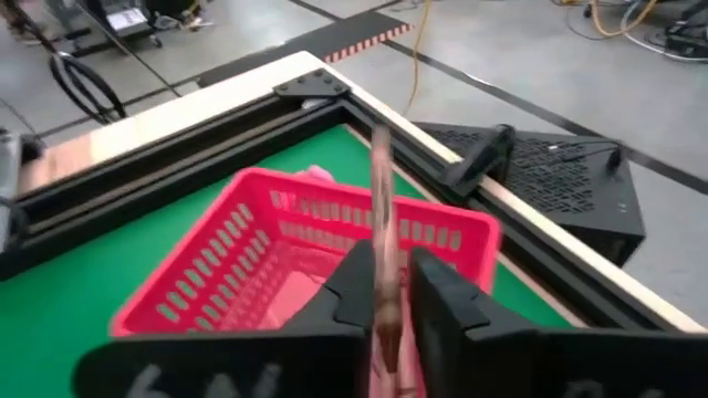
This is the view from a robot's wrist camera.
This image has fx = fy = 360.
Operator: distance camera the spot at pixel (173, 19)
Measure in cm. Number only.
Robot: 293.7
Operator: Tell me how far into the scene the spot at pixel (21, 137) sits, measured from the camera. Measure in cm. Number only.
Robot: 35.8
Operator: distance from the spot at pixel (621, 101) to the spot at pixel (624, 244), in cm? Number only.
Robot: 149.1
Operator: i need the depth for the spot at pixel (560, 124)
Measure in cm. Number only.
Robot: 159.0
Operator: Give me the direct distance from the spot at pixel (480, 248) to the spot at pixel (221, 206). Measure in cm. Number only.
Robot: 14.0
